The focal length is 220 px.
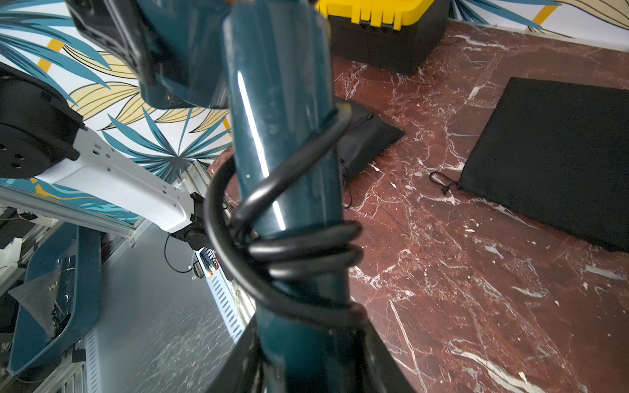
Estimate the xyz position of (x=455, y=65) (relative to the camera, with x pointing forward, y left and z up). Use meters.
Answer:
(0.493, -0.327, 0.266)

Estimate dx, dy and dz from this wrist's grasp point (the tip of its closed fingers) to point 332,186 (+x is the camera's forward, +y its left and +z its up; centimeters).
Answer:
(-2.8, -0.6, 5.3)

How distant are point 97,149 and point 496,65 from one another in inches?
28.03

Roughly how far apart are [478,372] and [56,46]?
88.3 cm

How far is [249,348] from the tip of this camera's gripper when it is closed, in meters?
0.031

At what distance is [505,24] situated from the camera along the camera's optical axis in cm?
49.7

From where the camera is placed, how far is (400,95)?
0.520 m

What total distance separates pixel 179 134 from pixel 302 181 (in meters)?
0.725

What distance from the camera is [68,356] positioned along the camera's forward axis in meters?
0.574

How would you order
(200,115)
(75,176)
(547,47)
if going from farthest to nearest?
1. (200,115)
2. (547,47)
3. (75,176)

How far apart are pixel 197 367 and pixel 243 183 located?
21.25 inches

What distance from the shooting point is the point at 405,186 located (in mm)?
433

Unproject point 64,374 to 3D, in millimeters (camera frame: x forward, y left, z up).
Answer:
(558, 619, -428)

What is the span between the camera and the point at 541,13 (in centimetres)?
44.5

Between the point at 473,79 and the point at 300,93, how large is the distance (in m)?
0.569

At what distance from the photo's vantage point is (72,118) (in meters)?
0.265

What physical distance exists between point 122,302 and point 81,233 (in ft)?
0.812

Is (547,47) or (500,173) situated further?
(547,47)

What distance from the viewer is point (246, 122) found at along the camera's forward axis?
0.064 metres

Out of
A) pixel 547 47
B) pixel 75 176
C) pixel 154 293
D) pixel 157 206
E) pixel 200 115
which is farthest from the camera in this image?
pixel 200 115

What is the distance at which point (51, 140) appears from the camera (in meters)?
0.233

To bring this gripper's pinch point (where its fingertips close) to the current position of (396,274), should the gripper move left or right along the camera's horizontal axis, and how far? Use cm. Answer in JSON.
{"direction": "right", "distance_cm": 15.1}

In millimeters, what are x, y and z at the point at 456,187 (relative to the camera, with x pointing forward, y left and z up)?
(391, -262, 10)

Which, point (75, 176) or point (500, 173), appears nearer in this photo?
point (75, 176)

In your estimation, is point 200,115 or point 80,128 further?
point 200,115

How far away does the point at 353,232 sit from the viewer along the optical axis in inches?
2.63

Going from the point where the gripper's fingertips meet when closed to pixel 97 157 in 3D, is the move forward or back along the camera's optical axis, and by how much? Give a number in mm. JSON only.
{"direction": "forward", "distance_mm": 186}
